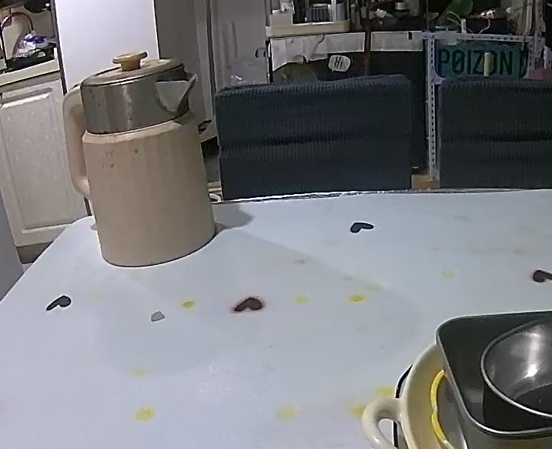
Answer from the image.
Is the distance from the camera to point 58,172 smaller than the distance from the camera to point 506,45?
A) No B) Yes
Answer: A
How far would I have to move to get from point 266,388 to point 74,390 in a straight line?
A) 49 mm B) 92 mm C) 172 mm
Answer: C
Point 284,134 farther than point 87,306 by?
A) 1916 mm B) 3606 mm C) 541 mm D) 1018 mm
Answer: C
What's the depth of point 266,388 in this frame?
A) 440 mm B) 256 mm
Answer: A
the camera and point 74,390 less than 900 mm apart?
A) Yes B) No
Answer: A
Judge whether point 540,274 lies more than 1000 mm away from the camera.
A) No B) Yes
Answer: A
